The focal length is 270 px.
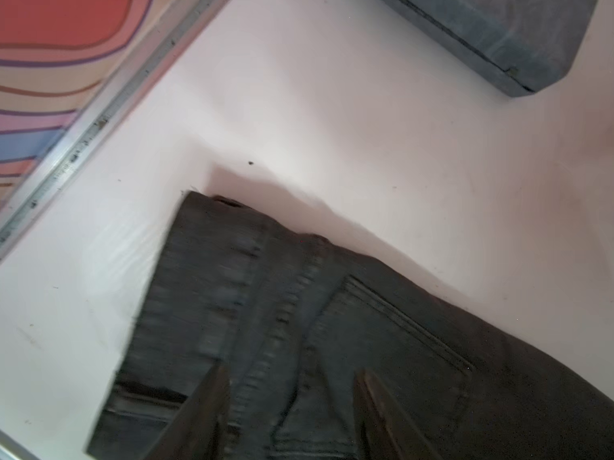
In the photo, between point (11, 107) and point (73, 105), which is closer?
point (11, 107)

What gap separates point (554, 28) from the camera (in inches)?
6.82

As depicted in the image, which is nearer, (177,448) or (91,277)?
(177,448)

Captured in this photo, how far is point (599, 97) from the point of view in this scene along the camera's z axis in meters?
0.215

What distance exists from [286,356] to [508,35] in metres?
0.230

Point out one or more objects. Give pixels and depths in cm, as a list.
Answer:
- small grey eraser block (488, 34): 16.9 cm
- back pocket (383, 327): 19.5 cm

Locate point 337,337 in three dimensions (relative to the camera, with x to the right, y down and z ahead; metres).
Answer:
(0.020, 0.070, 0.190)

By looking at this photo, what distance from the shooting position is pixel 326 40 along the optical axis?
0.185 metres

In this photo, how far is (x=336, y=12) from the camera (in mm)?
183

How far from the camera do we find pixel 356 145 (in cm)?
19.7

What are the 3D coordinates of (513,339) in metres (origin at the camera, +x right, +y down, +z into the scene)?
(0.165, 0.083, 0.229)

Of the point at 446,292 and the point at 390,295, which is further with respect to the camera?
the point at 446,292

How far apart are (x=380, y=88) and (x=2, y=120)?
0.855 feet

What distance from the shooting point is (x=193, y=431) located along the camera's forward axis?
0.065 metres

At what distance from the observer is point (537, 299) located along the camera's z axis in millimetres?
233

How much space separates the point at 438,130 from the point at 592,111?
0.390ft

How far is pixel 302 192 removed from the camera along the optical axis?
19.7cm

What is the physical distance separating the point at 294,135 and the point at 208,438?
0.548 feet
